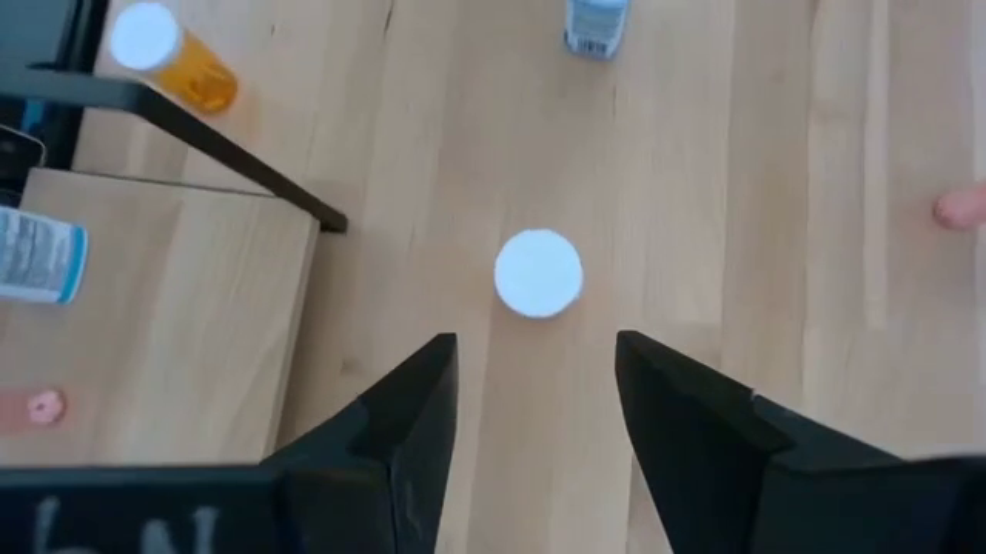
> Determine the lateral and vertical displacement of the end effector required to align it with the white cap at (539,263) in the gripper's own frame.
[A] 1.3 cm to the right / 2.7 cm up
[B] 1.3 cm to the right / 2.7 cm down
[B]
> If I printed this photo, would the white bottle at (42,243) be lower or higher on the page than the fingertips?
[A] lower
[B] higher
[B]
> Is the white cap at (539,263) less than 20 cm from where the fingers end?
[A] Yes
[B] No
[A]
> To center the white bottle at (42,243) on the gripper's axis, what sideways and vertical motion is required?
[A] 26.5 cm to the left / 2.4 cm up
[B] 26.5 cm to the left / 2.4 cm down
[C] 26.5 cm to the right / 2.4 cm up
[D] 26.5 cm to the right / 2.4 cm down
[B]
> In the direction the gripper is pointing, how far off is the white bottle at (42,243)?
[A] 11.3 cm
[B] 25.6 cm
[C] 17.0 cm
[C]
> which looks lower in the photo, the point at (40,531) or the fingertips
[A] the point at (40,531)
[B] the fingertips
[A]
